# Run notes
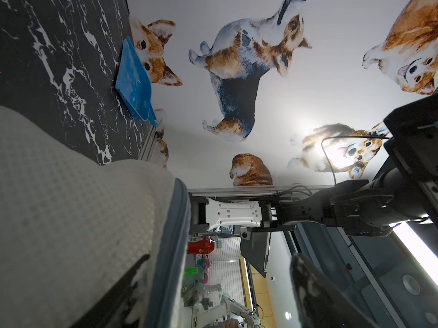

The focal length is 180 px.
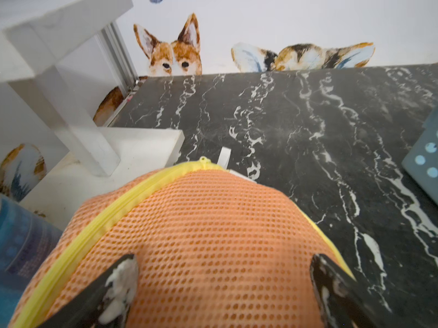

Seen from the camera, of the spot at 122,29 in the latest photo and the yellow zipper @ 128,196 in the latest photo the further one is the spot at 122,29 in the latest photo.
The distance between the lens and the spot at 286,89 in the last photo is thirty-three centimetres.
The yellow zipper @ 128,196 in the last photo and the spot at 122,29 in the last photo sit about forty-one centimetres from each other.
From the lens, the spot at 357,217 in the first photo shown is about twenty-eight centimetres away.
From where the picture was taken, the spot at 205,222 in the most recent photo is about twelve centimetres away.
